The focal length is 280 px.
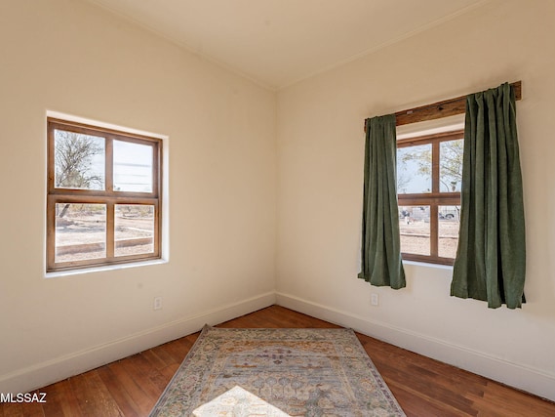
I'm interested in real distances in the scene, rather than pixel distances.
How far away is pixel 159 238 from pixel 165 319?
788mm

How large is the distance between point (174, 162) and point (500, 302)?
9.80 feet

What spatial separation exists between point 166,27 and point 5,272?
2365 millimetres

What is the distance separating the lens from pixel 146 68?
2556mm

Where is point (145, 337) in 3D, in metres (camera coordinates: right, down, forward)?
(-1.21, 1.18, 2.55)

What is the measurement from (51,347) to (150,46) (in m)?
2.63

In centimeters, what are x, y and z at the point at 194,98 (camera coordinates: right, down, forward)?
(-87, -116, 292)

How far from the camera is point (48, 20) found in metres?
2.03

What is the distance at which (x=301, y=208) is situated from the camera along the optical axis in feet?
11.6

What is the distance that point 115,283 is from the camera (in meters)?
2.38

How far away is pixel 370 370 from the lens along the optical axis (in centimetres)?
226

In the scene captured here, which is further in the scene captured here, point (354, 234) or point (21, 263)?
point (354, 234)

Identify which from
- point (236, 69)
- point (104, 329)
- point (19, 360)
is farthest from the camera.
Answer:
point (236, 69)

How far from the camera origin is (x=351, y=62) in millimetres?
3062

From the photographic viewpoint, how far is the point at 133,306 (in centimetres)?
249

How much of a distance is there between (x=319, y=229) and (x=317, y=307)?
916 mm

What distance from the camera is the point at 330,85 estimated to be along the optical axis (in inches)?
128

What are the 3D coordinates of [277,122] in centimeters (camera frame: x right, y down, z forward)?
(0, -118, 385)

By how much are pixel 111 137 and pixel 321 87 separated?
2320mm

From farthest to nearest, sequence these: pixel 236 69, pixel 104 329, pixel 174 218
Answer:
pixel 236 69, pixel 174 218, pixel 104 329

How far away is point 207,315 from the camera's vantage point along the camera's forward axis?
3024 millimetres

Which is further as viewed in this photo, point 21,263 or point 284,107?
point 284,107

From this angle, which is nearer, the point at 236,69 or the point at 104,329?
the point at 104,329
